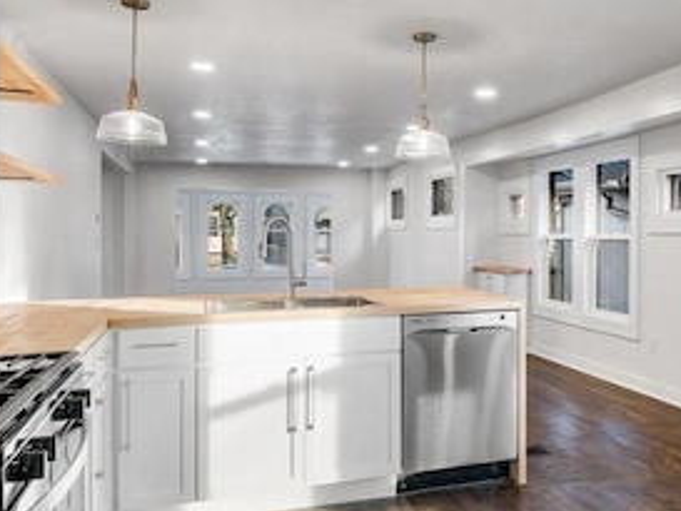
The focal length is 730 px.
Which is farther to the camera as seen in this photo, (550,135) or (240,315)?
(550,135)

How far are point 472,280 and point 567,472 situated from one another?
4.49 m

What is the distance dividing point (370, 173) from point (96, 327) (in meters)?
9.02

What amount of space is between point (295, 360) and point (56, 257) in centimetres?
269

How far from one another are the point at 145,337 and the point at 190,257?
8258mm

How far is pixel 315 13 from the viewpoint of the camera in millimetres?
3655

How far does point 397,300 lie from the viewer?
3837 millimetres

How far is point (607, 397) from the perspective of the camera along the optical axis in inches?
211

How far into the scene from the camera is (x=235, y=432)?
3365 millimetres

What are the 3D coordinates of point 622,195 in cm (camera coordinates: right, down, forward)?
(243, -51, 596)

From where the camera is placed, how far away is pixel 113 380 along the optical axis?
128 inches

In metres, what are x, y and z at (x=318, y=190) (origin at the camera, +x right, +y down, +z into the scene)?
(-0.28, -1.02, 11.61)

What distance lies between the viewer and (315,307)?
3538 millimetres

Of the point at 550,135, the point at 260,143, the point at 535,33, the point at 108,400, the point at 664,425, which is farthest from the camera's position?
the point at 260,143

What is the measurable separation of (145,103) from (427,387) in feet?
12.8

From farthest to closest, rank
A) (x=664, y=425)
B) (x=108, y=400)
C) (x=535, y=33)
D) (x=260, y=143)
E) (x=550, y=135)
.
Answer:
(x=260, y=143) → (x=550, y=135) → (x=664, y=425) → (x=535, y=33) → (x=108, y=400)

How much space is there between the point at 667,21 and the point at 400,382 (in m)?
2.25

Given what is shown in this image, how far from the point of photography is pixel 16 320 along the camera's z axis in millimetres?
3248

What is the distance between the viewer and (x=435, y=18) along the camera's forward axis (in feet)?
11.9

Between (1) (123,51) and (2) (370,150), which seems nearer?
(1) (123,51)

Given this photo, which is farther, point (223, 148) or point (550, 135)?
point (223, 148)

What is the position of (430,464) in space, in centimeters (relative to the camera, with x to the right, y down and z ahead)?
(45, 101, 354)

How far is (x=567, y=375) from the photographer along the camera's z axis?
6.25 metres
